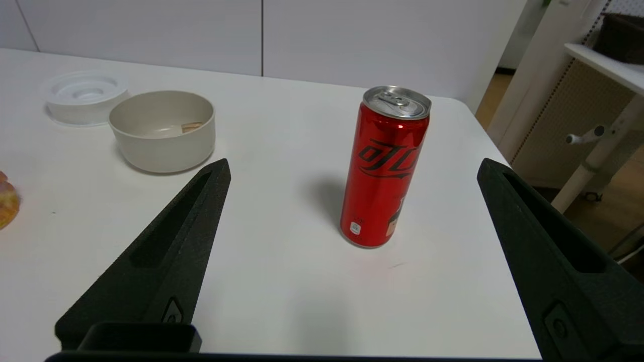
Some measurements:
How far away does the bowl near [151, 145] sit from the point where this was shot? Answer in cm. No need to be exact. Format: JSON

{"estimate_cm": 34}

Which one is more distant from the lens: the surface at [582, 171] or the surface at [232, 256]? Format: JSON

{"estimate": "surface at [582, 171]"}

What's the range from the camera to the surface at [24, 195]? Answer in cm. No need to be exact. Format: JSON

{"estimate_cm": 32}

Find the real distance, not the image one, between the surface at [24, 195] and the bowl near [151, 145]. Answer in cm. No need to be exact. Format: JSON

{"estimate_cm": 13}

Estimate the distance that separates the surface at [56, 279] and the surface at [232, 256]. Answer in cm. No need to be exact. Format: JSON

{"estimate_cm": 14}

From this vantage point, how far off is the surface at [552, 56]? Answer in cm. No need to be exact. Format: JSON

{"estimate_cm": 126}

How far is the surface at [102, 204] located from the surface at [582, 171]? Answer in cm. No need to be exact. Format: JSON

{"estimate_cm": 138}

